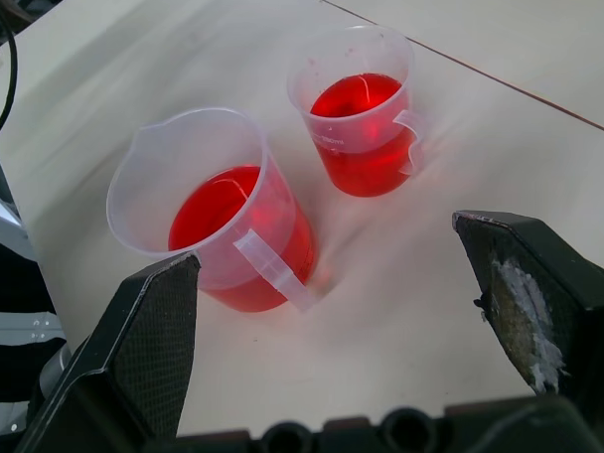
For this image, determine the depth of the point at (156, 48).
46.0 cm
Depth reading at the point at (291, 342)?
23.6 cm
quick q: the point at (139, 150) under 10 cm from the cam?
No
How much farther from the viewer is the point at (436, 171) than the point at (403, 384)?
6.5 cm
